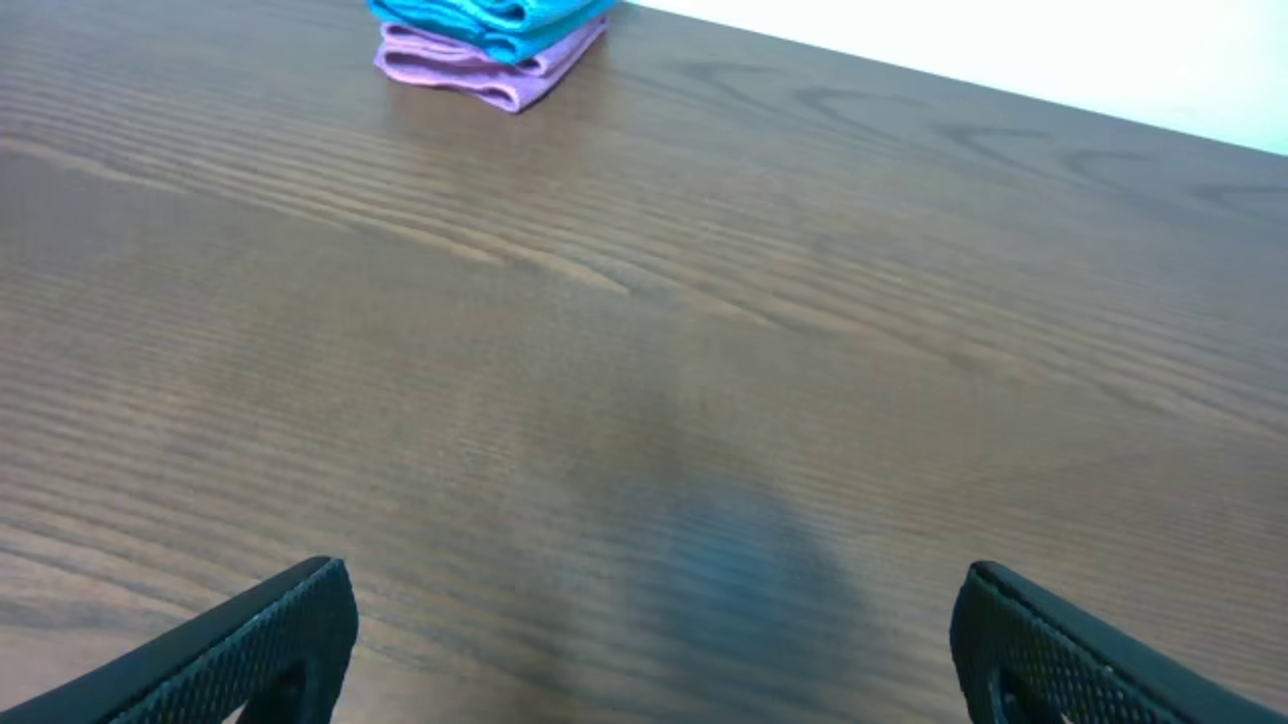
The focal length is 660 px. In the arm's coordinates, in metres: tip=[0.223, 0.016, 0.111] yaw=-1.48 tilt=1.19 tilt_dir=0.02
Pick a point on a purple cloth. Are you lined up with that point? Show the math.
Purple cloth: at (423, 59)
Where the gripper would land if it went straight down: below the picture
Error right in the picture ≈ -0.127 m
Error up in the picture ≈ 0.374 m
Picture right, in the arm's axes = (cos(yaw), sin(yaw)) = (cos(-1.48), sin(-1.48)) = (0.091, -0.996)
Picture up, in the arm's axes = (-sin(yaw), cos(yaw)) = (0.996, 0.091)
Move = error right × picture right + error up × picture up = -0.127 × (0.091, -0.996) + 0.374 × (0.996, 0.091) = (0.361, 0.161) m
Goal = tip + move = (0.223, 0.016) + (0.361, 0.161) = (0.584, 0.177) m
Length of the move = √(0.361² + 0.161²) = 0.395 m
Lined up (within 0.02 m)? 0.395 ≥ 0.02, so no
